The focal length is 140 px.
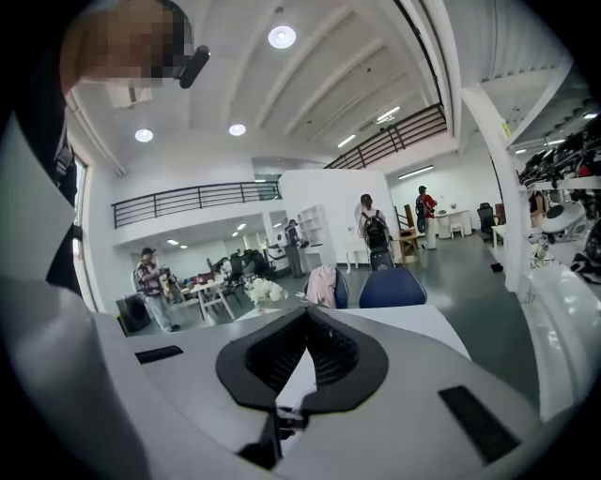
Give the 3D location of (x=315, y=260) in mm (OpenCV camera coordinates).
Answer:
(370, 640, 3950)

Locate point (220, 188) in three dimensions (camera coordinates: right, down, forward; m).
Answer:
(-2.824, -1.667, 4.311)

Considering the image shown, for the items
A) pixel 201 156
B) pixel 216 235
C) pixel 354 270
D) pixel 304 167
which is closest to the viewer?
pixel 354 270

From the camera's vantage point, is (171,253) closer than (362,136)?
Yes

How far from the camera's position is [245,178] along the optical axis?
15.625ft

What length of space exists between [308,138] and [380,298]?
7424mm

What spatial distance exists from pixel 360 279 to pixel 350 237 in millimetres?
1062

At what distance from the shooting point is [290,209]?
491.0cm

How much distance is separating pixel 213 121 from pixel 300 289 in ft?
21.190

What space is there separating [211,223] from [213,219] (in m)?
0.155

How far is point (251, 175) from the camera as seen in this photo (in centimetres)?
487.4

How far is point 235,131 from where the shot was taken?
12.154 feet

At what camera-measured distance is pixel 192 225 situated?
3832 mm

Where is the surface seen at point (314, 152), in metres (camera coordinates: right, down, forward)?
(0.550, -4.190, 6.336)

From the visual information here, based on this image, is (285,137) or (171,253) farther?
(285,137)

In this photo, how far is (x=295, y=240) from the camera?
3.751 meters

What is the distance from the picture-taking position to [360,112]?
182.23 inches

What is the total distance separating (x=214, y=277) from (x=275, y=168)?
478.2 centimetres

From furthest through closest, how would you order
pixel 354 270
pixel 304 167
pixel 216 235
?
1. pixel 304 167
2. pixel 216 235
3. pixel 354 270

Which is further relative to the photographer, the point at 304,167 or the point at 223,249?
the point at 304,167

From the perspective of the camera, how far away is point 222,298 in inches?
89.48

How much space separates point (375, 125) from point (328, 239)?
19.454ft

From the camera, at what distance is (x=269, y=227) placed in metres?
5.010
